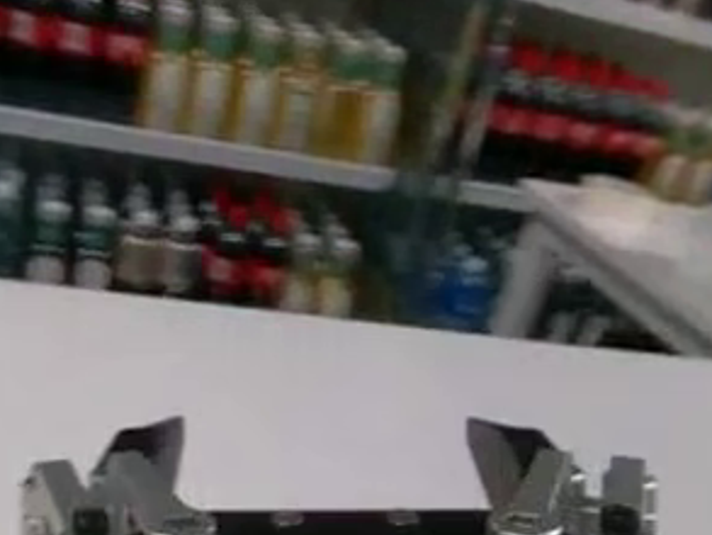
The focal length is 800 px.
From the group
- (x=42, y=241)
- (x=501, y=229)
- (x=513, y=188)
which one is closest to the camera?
(x=42, y=241)

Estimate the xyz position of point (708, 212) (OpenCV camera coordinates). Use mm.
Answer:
(447, -71, 1057)

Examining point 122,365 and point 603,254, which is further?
point 603,254

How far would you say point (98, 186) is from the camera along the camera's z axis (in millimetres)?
1348

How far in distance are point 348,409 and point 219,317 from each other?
128 mm

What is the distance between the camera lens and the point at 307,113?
1.290 metres

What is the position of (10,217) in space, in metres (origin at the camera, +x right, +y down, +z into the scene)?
(-0.541, -0.078, 1.203)

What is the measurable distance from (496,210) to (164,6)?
0.760 metres

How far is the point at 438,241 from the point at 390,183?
5.14 inches

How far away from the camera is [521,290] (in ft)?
4.434

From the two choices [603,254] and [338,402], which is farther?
[603,254]

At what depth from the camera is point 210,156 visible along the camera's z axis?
1238 mm

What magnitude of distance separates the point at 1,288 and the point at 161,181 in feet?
3.069

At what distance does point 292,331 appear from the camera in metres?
0.596

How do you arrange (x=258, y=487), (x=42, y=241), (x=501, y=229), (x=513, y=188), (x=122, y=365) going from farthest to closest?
(x=501, y=229), (x=513, y=188), (x=42, y=241), (x=122, y=365), (x=258, y=487)

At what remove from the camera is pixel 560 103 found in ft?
4.792

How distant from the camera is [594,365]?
27.11 inches

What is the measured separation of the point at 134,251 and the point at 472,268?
24.83 inches

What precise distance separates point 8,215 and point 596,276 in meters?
0.880

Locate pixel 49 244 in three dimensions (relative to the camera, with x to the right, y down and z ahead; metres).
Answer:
(-0.495, -0.037, 1.248)

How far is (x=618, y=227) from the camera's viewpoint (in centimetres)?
118.2

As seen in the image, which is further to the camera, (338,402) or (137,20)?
(137,20)

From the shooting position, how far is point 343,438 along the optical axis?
1.602 feet
